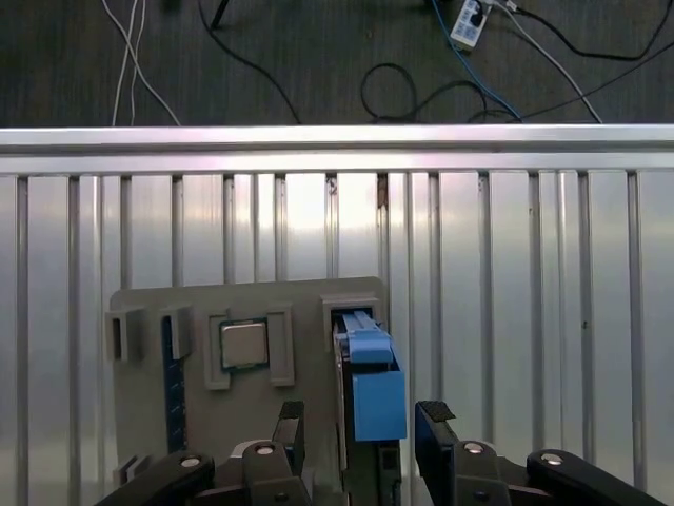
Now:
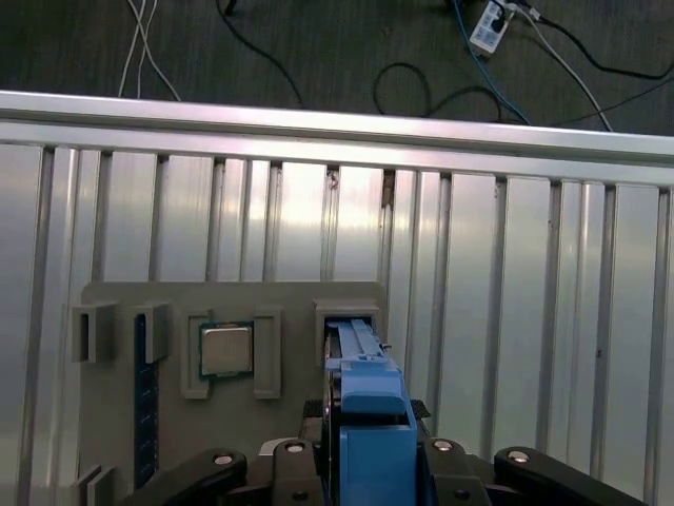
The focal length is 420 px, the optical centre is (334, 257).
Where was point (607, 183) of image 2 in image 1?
[579, 171]
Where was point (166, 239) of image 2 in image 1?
[186, 251]
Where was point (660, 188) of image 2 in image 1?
[628, 171]
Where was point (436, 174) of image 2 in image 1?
[424, 174]
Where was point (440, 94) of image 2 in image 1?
[426, 90]
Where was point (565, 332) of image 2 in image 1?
[551, 308]
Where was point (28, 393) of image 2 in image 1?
[72, 399]
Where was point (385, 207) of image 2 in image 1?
[381, 207]
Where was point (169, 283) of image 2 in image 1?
[190, 287]
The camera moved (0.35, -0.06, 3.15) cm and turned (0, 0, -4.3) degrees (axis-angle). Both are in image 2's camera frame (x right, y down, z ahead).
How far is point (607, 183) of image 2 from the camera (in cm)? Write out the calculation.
In image 1: (579, 171)
Lens distortion: small
Without the rotation = (579, 171) rotated by (0, 0, 4.3) degrees = (585, 190)
Parallax in x = 585 - 607 = -22 px
Pixels from centre = 585 - 334 = 251 px
Depth = (focal length × move right - pixels from centre × move ahead) / parallax = (420 × 0.35 - 251 × 3.15) / (-22) = (147 - 790.65) / (-22) = -643.65 / (-22) = 29.3 cm
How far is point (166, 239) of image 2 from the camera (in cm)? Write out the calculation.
In image 1: (186, 251)
Lens distortion: small
Without the rotation = (186, 251) rotated by (0, 0, 4.3) degrees = (187, 240)
Parallax in x = 187 - 166 = 21 px
Pixels from centre = 187 - 334 = -147 px
Depth = (focal length × move right - pixels from centre × move ahead) / parallax = (420 × 0.35 - (-147) × 3.15) / 21 = (147 - (-463.05)) / 21 = 610.05 / 21 = 29.0 cm
